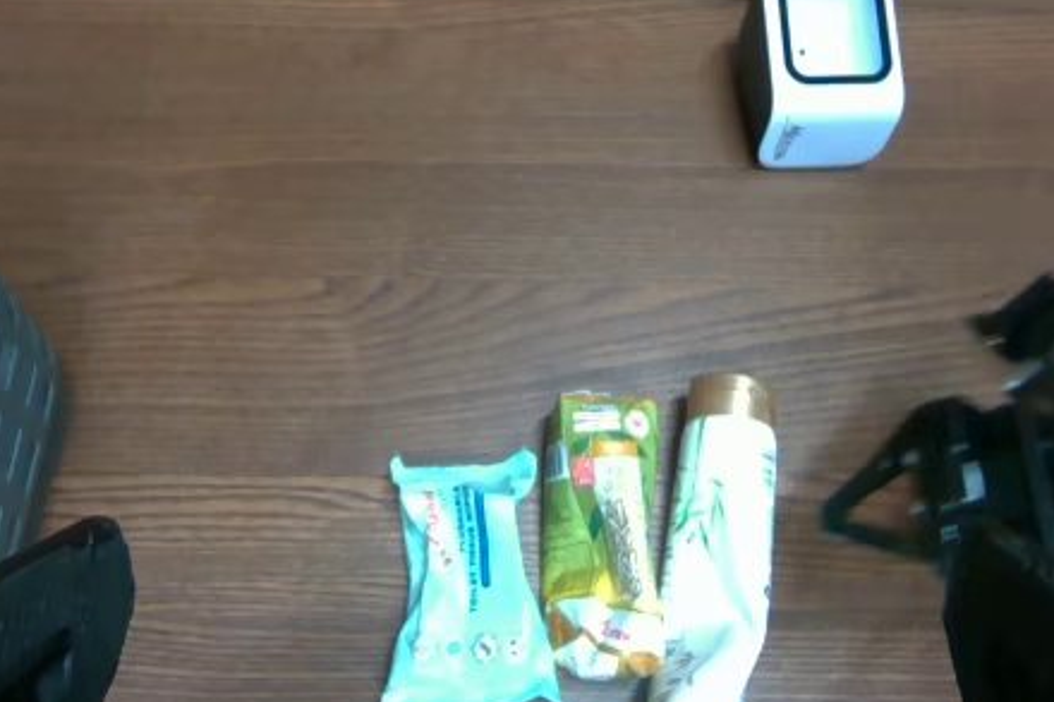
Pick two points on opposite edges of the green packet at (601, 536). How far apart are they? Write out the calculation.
Actual size ~ 5.3 cm
Edge pixels: (544, 537), (647, 536)
Size in the image = sqrt((647 - 544)**2 + (537 - 536)**2) = 103 px
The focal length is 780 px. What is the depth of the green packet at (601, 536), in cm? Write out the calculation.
Depth = focal length * actual size / size in the image = 780 * 5.3 / 103 = 40.1 cm
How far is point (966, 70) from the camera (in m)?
0.587
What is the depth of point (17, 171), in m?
0.496
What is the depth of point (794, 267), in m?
0.503
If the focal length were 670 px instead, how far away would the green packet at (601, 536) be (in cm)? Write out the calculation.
Depth = focal length * actual size / size in the image = 670 * 5.3 / 103 = 34.5 cm
